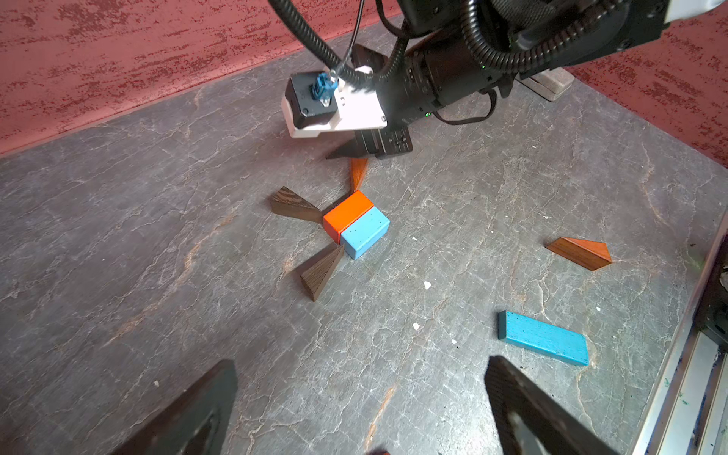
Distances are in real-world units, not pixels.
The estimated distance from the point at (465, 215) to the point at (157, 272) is 0.39 m.
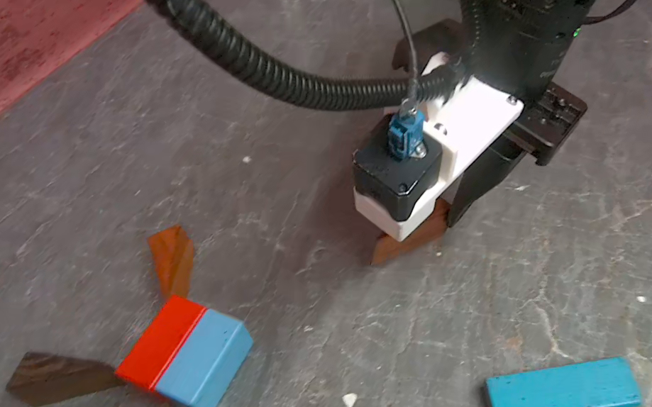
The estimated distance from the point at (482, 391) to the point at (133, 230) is 0.31 m.
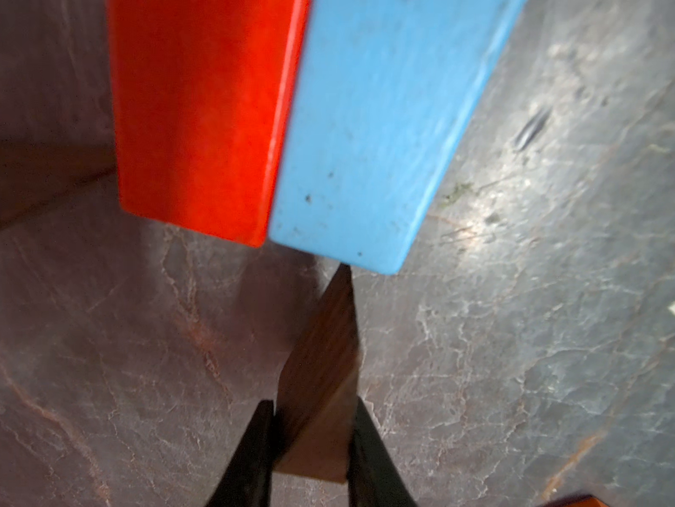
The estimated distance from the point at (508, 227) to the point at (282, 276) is 0.07 m.
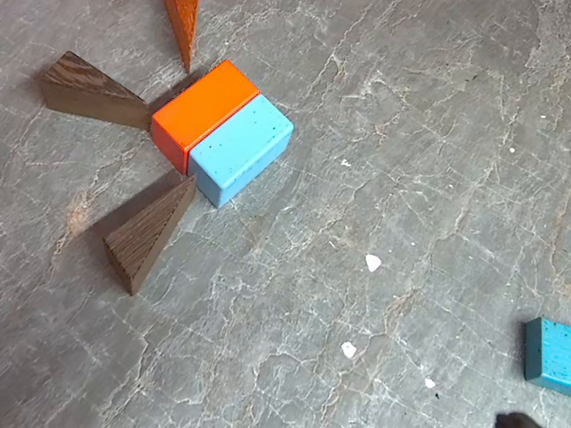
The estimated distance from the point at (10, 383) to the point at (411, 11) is 0.34 m.
